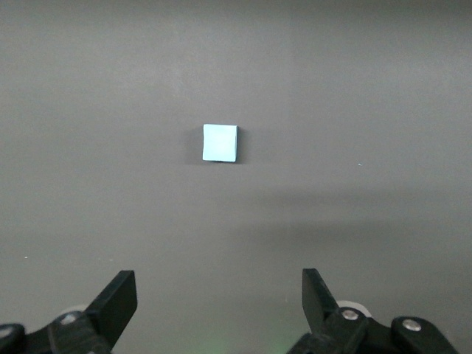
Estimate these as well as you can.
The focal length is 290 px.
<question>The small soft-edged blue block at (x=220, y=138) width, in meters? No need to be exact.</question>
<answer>About 0.06 meters, judging by the image.</answer>
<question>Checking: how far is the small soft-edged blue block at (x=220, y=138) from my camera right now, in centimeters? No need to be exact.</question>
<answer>The small soft-edged blue block at (x=220, y=138) sits about 51 centimeters away.</answer>
